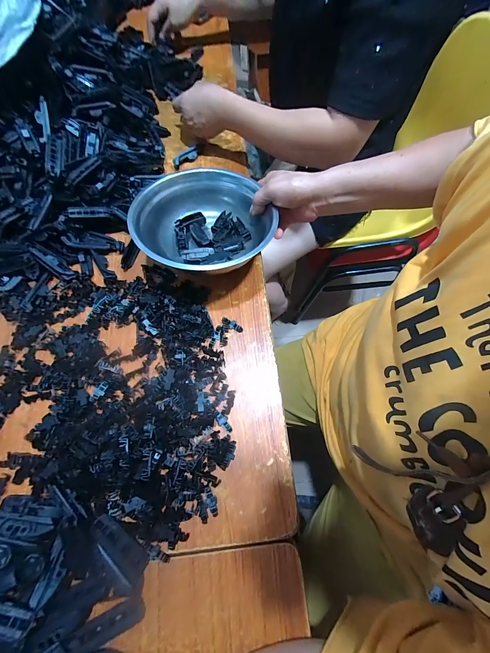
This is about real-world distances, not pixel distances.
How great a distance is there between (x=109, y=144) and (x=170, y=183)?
0.173 m

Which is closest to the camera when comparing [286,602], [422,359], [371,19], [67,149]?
[422,359]

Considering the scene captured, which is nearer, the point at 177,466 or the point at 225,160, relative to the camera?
the point at 177,466

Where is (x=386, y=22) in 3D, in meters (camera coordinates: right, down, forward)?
(0.171, -0.361, 0.341)

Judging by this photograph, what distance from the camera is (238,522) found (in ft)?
0.993

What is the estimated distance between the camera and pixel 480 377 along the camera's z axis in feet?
0.598

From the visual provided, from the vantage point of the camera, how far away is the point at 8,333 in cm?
42.7

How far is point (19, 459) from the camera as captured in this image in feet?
1.132

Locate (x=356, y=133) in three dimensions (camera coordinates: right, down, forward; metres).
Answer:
(0.171, -0.288, 0.422)

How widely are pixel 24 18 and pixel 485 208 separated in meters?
0.621

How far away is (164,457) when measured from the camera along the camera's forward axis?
318 mm

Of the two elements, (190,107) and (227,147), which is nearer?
(190,107)

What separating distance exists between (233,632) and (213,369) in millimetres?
285

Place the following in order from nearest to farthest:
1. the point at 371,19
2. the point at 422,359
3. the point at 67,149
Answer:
the point at 422,359
the point at 371,19
the point at 67,149

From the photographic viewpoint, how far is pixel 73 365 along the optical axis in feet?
1.285

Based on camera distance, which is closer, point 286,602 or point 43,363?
point 286,602

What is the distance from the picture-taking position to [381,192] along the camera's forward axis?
1.196ft

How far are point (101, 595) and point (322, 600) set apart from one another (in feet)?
0.907

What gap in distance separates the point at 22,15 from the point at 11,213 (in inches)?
10.20

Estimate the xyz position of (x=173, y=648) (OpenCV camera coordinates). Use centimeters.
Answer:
(-7.3, 33.4, 26.3)

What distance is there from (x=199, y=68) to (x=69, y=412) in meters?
0.771

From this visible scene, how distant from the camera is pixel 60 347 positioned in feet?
1.325

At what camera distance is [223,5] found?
65.3 centimetres
